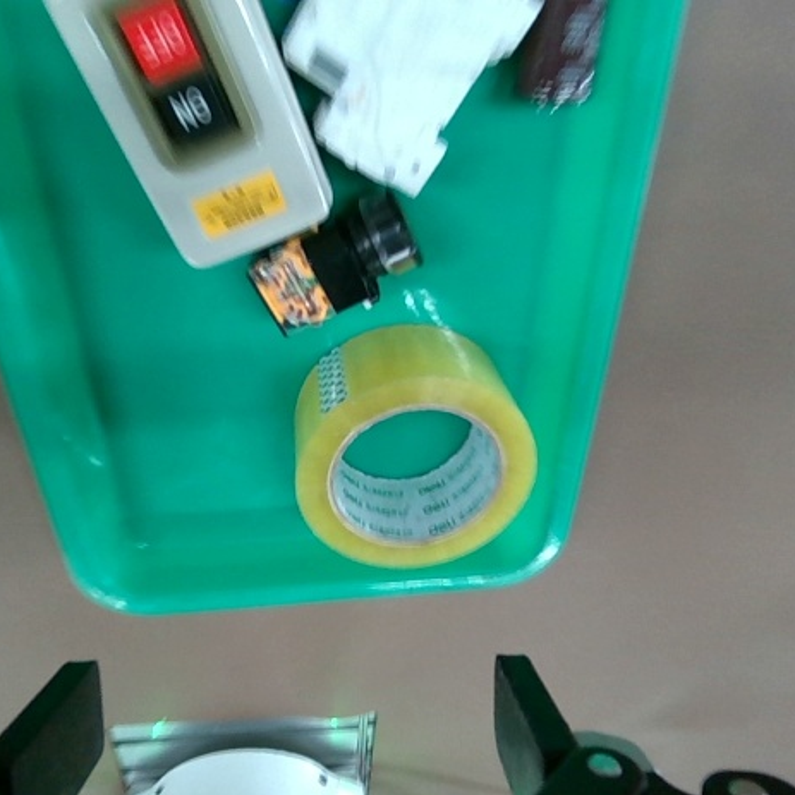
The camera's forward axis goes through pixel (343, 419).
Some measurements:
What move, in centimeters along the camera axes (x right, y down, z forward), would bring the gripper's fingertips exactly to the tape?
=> (5.5, -1.1, 17.5)
